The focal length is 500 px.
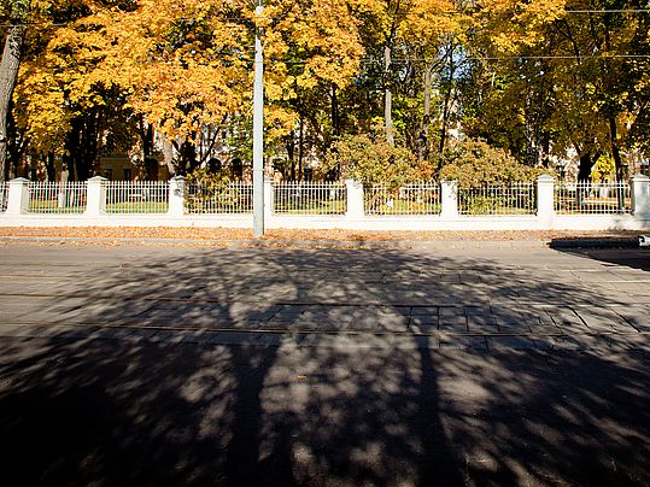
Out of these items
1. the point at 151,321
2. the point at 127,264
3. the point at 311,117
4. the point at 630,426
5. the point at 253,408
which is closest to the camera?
the point at 630,426

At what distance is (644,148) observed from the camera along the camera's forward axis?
64.0 ft

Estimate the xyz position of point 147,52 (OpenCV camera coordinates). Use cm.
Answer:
(-635, -705, 1892)

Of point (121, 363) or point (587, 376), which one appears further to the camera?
point (121, 363)

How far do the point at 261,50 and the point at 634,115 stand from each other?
697 inches

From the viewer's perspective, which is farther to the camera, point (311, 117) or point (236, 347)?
point (311, 117)

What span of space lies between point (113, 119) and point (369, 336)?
35933 millimetres

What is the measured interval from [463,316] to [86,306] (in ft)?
17.4

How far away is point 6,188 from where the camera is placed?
2232 centimetres

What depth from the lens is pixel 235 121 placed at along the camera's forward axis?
79.2 feet

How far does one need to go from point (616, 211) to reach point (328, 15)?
1317cm

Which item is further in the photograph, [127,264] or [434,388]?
[127,264]

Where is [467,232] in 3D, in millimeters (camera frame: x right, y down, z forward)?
(5322, -430, 18003)

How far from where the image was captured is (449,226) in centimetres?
1862

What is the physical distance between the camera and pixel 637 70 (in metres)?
18.5

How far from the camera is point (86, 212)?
2142 centimetres

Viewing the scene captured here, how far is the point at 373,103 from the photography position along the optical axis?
31633mm

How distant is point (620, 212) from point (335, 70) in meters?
12.3

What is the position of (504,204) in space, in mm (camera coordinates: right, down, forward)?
(7024, -1518, 18562)

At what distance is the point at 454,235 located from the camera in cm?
1744

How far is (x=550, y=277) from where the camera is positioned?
8.93 meters

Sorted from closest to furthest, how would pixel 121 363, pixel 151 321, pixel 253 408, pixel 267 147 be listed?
1. pixel 253 408
2. pixel 121 363
3. pixel 151 321
4. pixel 267 147

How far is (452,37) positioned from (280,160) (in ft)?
69.6
